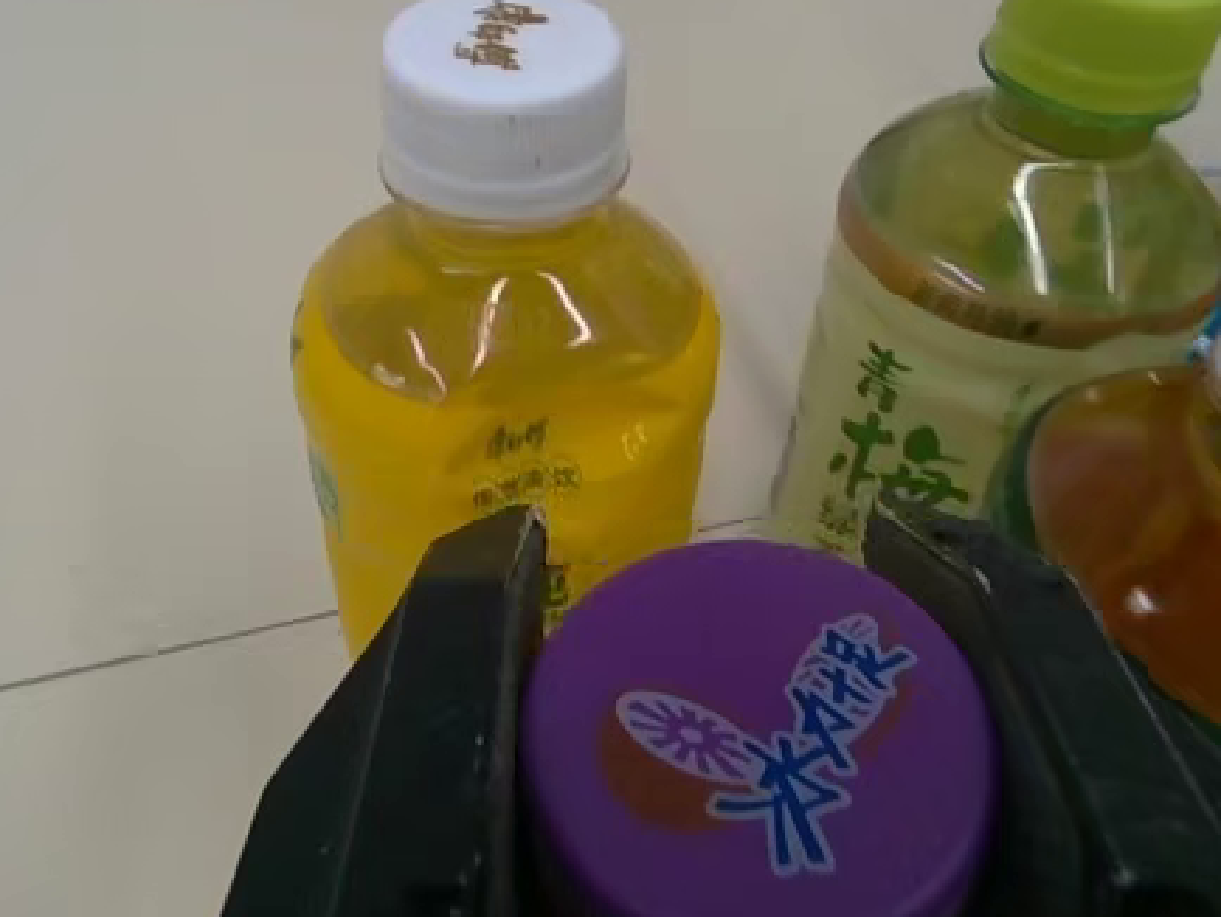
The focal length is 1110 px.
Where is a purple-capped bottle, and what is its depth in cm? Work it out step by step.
Position in the image: (761, 741)
Opposite edges: (533, 815), (991, 815)
Apparent size = 991 - 533 = 458 px
True size ≈ 2.7 cm
Distance = focal length · true size / apparent size = 1110 · 2.7 / 458 = 6.5 cm
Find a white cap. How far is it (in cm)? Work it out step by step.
Position in the image: (504, 77)
Opposite edges: (384, 104), (623, 104)
Apparent size = 623 - 384 = 239 px
True size ≈ 2.7 cm
Distance = focal length · true size / apparent size = 1110 · 2.7 / 239 = 12.5 cm
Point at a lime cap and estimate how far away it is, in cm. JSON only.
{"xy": [1118, 1], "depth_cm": 14.3}
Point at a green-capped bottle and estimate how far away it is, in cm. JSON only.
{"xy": [1031, 248], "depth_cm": 16.2}
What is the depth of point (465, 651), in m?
0.070
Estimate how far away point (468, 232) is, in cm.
13.2
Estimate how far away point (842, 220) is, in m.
0.184
